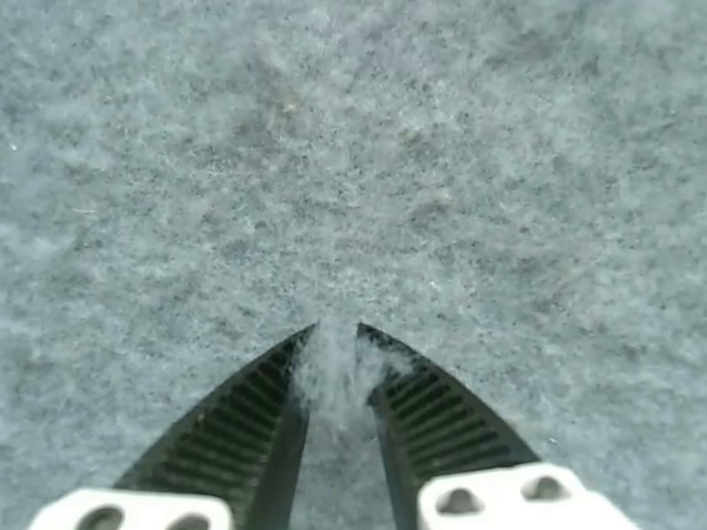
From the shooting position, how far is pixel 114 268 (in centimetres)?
13.7

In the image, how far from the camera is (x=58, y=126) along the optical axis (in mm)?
139

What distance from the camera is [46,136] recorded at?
13.9 cm

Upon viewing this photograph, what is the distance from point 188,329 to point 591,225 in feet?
0.346

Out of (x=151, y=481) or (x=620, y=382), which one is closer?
(x=151, y=481)

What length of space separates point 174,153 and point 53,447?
0.081 m

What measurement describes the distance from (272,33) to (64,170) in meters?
0.065

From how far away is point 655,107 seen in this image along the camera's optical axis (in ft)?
0.446

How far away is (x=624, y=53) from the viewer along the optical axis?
5.39 inches

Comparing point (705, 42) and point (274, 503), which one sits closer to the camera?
point (274, 503)

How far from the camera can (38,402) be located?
0.444 ft

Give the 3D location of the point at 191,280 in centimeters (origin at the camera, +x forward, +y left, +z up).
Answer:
(13.6, 4.2, -0.4)

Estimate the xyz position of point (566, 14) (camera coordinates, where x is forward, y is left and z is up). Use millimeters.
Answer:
(138, -55, 65)

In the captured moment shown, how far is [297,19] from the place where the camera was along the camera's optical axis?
0.139 metres

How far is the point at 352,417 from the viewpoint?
12.8 centimetres

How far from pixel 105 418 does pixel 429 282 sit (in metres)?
0.089

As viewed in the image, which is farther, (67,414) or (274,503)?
(67,414)

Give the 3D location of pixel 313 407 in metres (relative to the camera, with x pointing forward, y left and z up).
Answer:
(0.122, 0.009, -0.033)

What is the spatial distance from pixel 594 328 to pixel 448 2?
0.091 meters

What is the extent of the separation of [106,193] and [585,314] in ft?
0.413

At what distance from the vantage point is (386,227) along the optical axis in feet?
0.445
